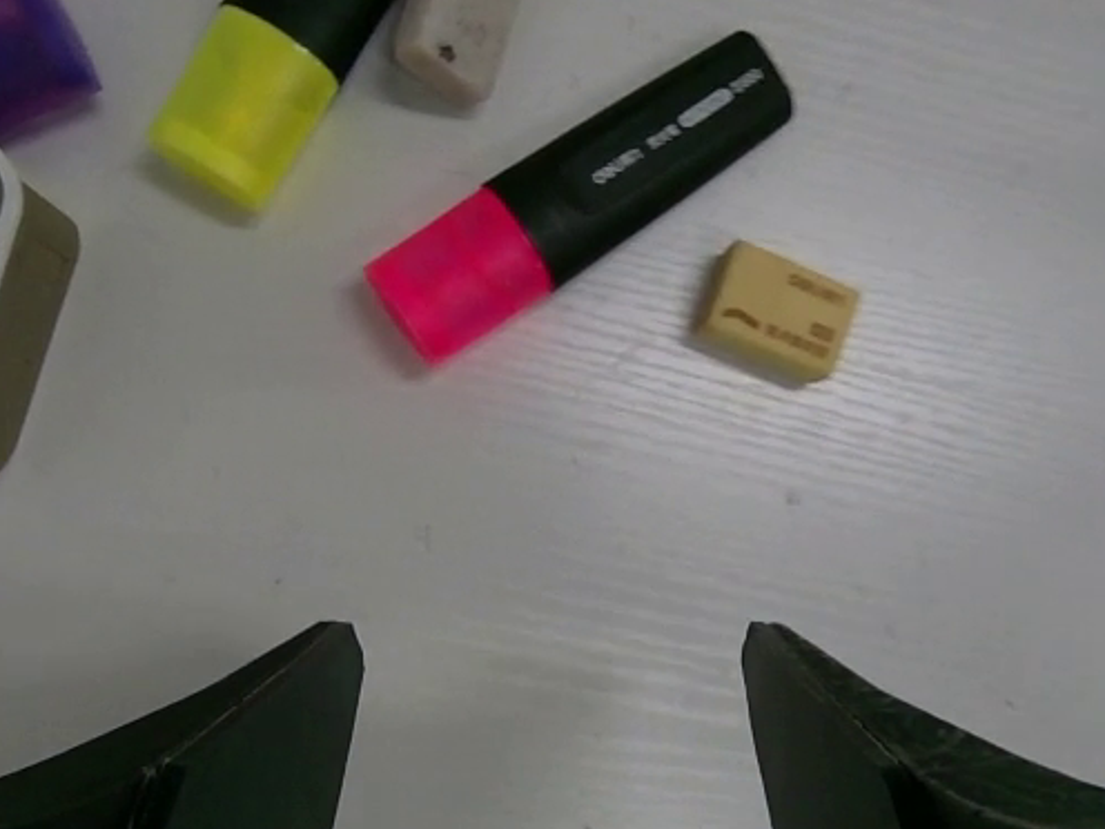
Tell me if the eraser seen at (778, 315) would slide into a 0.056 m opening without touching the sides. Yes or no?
Yes
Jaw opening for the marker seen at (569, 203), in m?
0.026 m
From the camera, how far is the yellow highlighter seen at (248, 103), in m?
0.175 m
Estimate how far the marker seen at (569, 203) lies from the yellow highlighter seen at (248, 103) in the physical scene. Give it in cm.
6.8 cm
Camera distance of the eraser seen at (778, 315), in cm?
19.8 cm
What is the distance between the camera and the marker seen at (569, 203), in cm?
18.6 cm
